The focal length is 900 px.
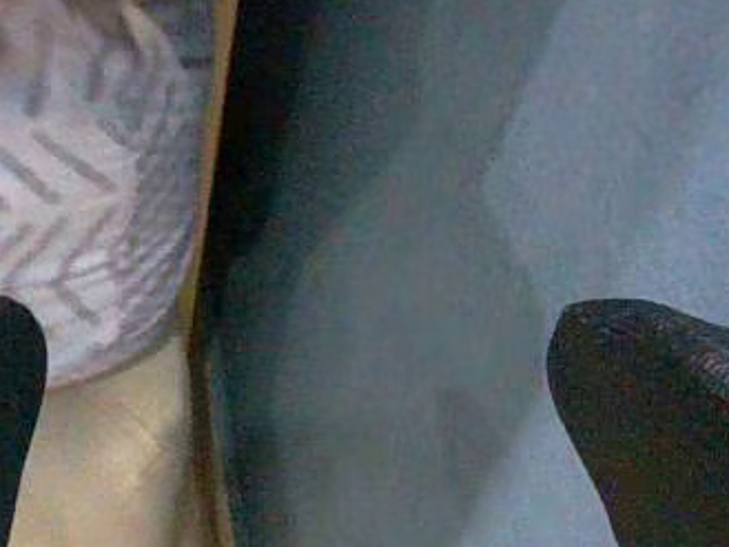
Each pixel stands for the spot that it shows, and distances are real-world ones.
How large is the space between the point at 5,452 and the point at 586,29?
18.0 cm

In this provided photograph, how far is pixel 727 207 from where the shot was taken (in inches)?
7.10

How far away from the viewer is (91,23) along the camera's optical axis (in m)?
0.26

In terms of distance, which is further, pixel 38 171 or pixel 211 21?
pixel 211 21

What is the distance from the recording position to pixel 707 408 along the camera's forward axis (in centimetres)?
7.8

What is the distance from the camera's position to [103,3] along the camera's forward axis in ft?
0.87

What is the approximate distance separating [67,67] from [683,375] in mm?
227

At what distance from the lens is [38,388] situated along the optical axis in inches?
3.88

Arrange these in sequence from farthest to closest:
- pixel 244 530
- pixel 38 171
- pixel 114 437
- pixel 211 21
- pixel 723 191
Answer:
1. pixel 244 530
2. pixel 114 437
3. pixel 211 21
4. pixel 38 171
5. pixel 723 191

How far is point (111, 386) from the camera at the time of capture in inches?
14.79

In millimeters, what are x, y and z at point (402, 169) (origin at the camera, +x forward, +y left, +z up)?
(330, -12, 38)

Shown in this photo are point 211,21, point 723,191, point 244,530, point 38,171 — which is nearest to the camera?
point 723,191

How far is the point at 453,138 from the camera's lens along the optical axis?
291 mm

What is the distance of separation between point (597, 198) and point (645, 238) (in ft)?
0.07

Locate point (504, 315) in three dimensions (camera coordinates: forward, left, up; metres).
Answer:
(0.265, -0.039, -0.012)

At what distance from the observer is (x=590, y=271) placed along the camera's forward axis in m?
0.22

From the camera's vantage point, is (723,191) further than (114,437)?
No

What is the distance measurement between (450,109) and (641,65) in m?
0.09

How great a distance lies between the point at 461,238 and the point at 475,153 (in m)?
0.03

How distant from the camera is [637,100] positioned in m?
0.20

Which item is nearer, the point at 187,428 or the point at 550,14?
the point at 550,14

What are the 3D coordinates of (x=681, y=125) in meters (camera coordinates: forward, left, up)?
(0.192, -0.063, 0.030)

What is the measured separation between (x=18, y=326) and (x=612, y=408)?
6.2cm
